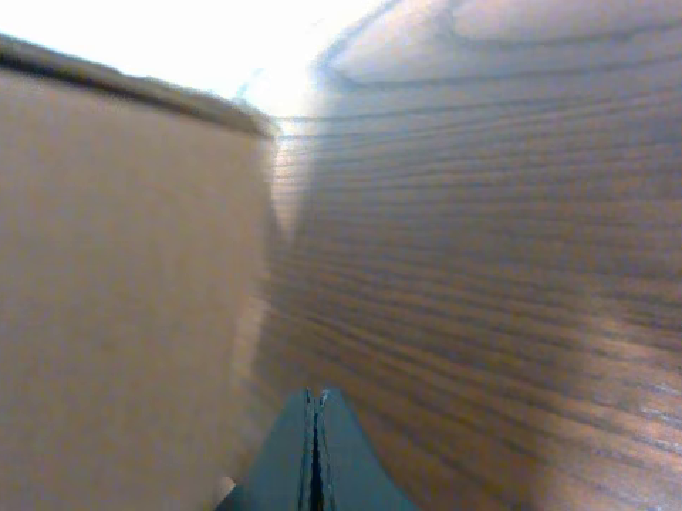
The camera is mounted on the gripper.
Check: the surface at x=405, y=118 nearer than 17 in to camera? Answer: yes
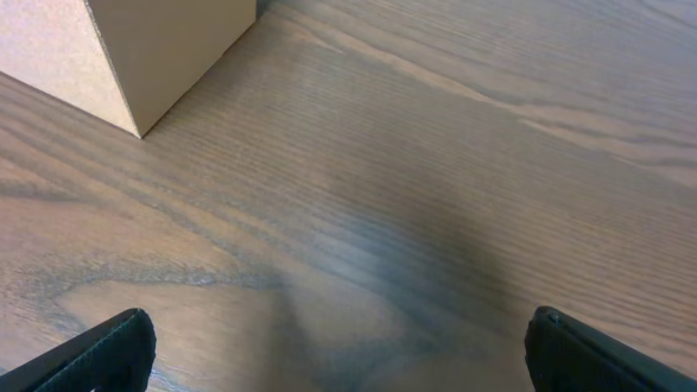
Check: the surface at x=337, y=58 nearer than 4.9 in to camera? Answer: no
